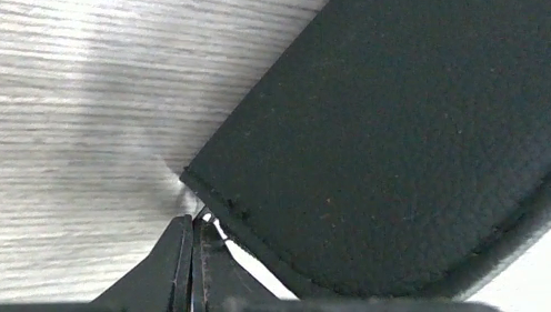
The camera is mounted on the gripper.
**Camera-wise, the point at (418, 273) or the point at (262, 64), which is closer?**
the point at (418, 273)

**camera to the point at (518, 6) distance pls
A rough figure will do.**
0.13 m

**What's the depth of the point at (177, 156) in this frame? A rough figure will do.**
0.14 m

